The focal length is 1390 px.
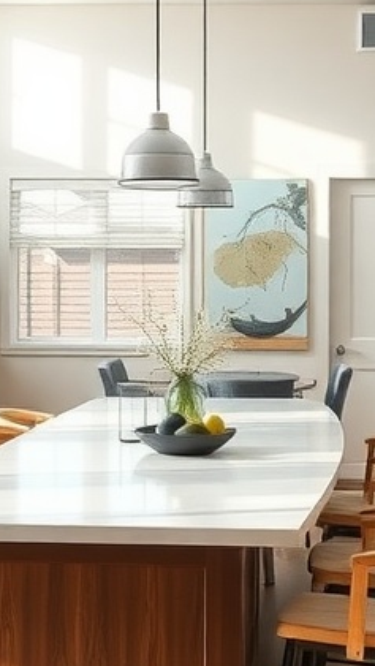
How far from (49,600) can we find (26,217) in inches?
226

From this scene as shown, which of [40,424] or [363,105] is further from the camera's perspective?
[363,105]

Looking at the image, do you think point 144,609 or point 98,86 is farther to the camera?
point 98,86

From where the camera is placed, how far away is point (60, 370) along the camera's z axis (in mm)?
8999

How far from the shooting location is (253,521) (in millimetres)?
3391

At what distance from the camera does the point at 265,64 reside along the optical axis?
8759mm

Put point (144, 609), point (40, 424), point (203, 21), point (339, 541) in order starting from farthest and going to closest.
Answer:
point (203, 21), point (40, 424), point (339, 541), point (144, 609)

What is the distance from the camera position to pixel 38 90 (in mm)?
8902

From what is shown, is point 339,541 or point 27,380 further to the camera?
point 27,380

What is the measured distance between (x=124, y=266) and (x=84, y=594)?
5610mm

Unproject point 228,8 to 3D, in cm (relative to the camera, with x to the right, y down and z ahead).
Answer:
(26, -205, 875)

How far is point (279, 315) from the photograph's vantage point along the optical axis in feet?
28.8

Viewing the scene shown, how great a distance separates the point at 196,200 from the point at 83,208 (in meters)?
2.60

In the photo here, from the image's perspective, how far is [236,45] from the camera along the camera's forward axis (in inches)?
345

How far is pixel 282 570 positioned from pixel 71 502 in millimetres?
2985

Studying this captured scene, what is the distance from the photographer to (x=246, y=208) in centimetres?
877

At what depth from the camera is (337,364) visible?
29.0 ft

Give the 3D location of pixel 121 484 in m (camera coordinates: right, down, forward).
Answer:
(-0.19, 0.44, 3.98)

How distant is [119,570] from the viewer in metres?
3.45

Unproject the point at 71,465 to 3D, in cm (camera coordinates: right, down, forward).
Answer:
(-37, 42, 436)

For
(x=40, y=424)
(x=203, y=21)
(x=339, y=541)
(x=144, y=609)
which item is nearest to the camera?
(x=144, y=609)

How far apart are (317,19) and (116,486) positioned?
546 cm

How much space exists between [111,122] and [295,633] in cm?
578
